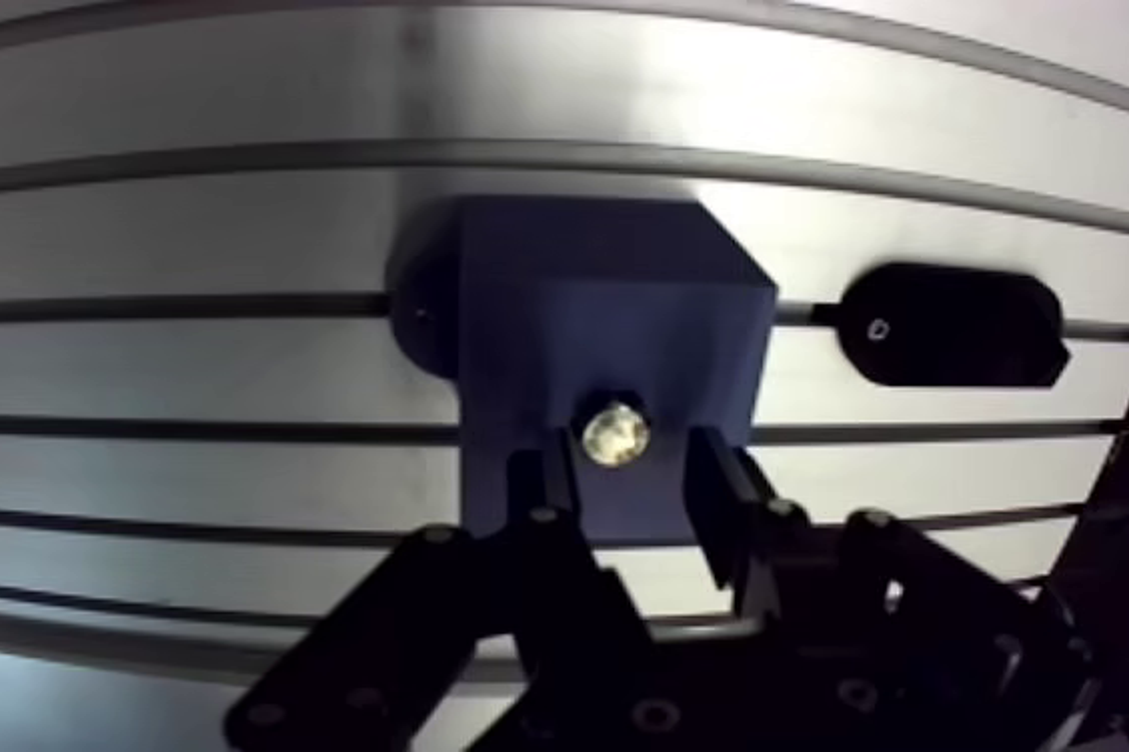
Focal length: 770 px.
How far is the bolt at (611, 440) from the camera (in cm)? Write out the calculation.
Real size ≈ 1.6 cm
Edge pixels: (592, 460), (639, 413)
Size in pixels = √((639 - 592)² + (460 - 413)²) = 66 px
Distance from the camera = focal length · real size / size in pixels = 770 · 1.6 / 66 = 18.7 cm
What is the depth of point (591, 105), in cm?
21.5
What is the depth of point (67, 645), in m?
0.321
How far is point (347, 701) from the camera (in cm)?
9.3
